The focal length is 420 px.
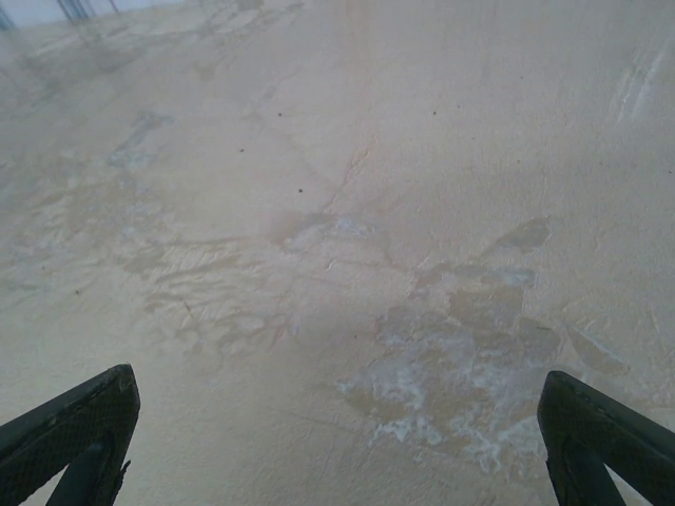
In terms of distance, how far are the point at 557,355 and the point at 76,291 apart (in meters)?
0.213

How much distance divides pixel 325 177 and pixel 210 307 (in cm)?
9.0

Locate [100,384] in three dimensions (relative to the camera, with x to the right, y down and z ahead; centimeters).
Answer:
(-4.7, 2.7, 8.2)

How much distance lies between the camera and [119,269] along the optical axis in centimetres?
20.4

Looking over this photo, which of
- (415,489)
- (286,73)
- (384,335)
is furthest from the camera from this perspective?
(286,73)

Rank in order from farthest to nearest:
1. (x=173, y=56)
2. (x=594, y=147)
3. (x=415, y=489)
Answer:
(x=173, y=56) → (x=594, y=147) → (x=415, y=489)

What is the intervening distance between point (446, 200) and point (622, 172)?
0.275ft

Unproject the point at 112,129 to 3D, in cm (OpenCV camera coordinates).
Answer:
(-15.2, -8.3, 28.1)

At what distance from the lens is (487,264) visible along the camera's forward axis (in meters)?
0.176

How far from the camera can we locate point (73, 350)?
0.180 m

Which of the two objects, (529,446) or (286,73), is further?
(286,73)

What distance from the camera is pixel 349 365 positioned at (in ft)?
0.520

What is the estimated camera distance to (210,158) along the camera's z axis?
0.809 ft

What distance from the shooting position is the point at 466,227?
0.189 metres

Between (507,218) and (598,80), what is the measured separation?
122mm

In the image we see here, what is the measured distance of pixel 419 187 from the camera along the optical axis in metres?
0.208

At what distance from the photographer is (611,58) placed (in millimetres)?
249

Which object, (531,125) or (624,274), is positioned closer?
(624,274)

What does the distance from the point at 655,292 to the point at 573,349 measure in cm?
4.2

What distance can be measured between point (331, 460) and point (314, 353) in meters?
0.039

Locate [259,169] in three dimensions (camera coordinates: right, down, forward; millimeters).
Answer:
(-42, -46, 234)

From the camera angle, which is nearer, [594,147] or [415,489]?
[415,489]

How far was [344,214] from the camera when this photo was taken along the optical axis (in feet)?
0.671
